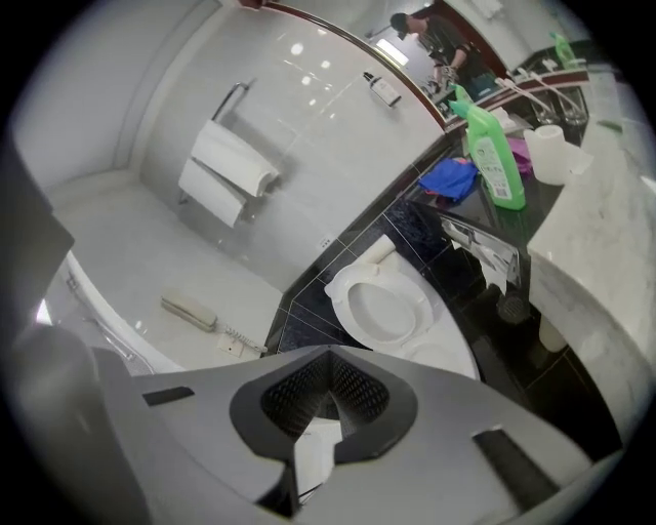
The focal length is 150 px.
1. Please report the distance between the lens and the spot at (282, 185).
59.7 centimetres
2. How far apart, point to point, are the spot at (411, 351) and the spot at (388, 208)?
64.8 centimetres
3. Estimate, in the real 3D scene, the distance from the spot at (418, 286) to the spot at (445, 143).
63.9 centimetres
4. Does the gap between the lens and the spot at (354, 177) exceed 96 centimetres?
No
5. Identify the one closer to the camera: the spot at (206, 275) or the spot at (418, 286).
The spot at (418, 286)
